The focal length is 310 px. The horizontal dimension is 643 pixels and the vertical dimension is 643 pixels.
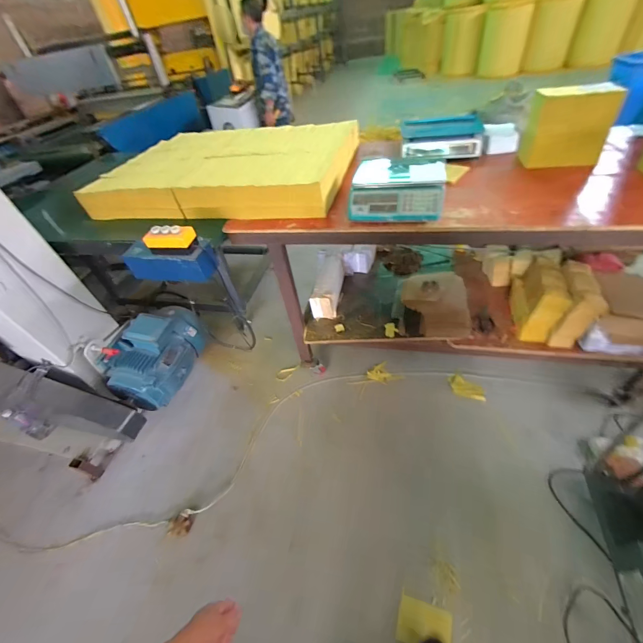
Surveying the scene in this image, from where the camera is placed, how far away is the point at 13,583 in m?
1.169

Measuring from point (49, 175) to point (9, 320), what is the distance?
144.5 centimetres

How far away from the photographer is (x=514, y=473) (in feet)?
4.044

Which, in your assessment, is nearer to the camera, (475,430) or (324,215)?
(324,215)

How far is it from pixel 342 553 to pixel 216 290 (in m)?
1.390

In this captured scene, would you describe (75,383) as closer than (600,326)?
No

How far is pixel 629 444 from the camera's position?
1.253 metres

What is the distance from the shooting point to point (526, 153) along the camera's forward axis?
114.3 cm

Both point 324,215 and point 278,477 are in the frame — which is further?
point 278,477

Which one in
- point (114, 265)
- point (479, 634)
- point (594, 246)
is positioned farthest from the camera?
point (114, 265)

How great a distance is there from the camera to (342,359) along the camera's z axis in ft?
5.613

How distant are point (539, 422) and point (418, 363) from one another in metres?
0.558

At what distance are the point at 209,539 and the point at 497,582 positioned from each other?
103.2 centimetres

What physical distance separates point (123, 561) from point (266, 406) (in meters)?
0.824

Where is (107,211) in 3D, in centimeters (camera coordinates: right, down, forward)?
(-86.6, -44.6, 125.3)

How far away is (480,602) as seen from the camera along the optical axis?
3.318ft

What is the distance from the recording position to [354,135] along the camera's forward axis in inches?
57.64

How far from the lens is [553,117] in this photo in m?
1.052

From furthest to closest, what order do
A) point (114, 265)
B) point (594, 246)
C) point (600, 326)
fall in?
point (114, 265) → point (594, 246) → point (600, 326)

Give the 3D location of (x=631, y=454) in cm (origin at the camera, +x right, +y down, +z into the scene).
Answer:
(121.0, 51.8, 121.1)

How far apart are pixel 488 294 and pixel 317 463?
1113 millimetres

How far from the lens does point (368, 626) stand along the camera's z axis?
106.4cm

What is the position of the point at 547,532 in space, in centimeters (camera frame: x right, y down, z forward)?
(79.2, 73.9, 108.6)
